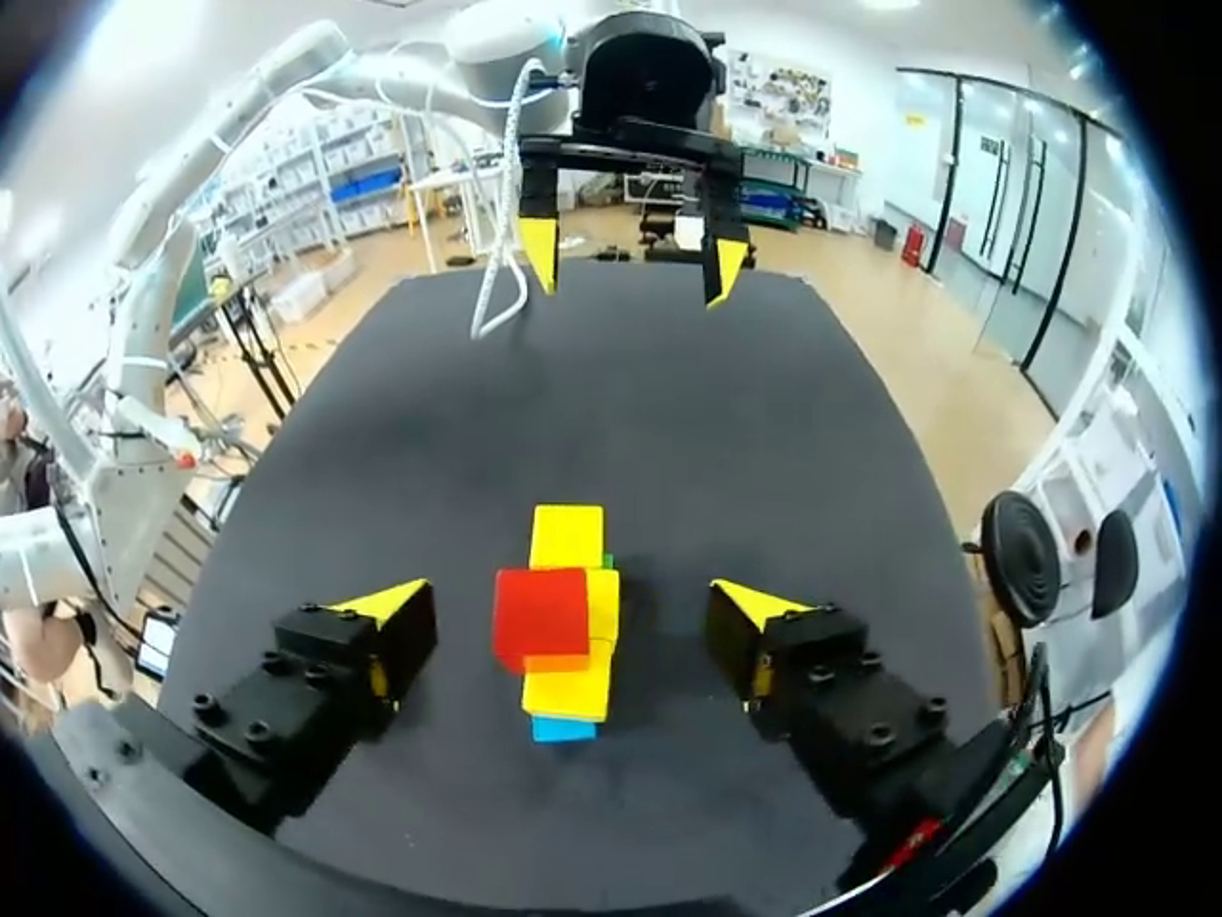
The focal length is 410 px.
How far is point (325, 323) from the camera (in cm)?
218.0
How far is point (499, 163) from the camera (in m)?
1.838
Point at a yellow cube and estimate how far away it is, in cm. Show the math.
Position in the image: (566, 539)
Edges: (533, 536), (602, 536)
Size in the image = 602 − 533 = 69 px
Physical size ≈ 2.9 cm
Distance from the camera = focal length × physical size ÷ size in the image = 410 × 2.9 ÷ 69 = 17.2 cm
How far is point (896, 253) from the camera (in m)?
3.018
